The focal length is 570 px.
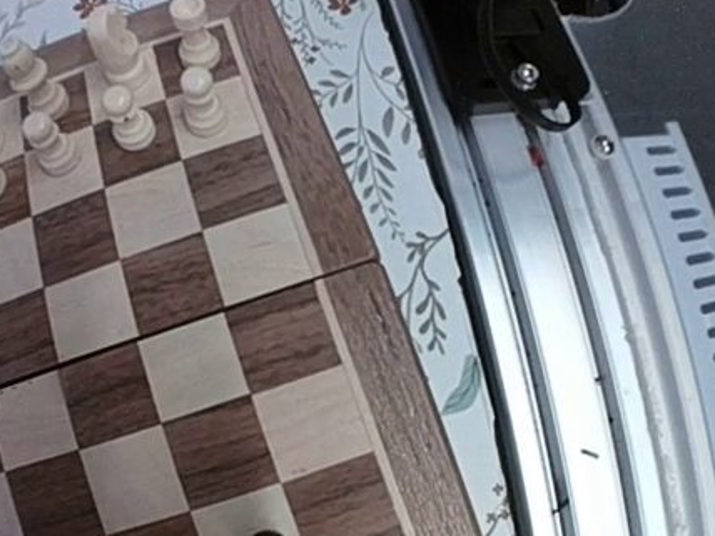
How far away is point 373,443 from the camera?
171 mm

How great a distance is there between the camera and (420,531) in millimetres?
164

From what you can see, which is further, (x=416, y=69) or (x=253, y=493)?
(x=416, y=69)

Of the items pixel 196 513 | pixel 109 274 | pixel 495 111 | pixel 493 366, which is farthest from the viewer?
pixel 495 111

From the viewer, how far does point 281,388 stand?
0.17 meters

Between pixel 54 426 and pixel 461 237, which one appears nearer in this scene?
pixel 54 426

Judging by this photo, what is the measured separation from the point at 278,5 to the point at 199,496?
21.8cm

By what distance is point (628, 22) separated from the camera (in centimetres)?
26.5

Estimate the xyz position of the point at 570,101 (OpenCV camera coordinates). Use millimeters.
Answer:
(94, -74, 233)

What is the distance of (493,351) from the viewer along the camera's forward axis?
208 millimetres

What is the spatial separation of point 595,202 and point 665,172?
46 mm

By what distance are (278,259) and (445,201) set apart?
79mm

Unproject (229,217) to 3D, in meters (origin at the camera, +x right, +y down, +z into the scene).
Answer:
(-0.043, -0.017, 0.191)

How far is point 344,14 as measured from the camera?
0.833 ft

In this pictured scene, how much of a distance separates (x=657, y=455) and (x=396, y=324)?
0.12 metres

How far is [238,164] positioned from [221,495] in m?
0.11

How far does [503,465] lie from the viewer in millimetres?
197

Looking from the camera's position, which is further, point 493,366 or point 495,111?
point 495,111

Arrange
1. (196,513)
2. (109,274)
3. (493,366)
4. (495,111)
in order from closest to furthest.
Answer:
1. (196,513)
2. (109,274)
3. (493,366)
4. (495,111)

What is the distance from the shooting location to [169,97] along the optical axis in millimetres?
205

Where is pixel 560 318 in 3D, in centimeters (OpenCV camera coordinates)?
(8.0, 1.9, 21.4)

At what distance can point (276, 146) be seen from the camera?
201mm

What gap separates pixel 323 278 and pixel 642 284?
0.13 metres
